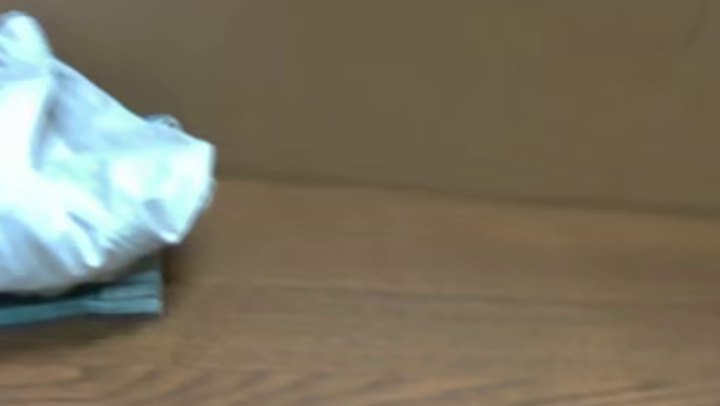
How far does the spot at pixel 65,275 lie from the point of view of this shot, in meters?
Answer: 0.36 meters
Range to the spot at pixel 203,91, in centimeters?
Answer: 57 centimeters
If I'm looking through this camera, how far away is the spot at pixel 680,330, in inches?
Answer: 19 inches
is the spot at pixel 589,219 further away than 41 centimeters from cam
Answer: yes
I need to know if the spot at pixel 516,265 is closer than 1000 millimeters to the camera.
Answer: yes
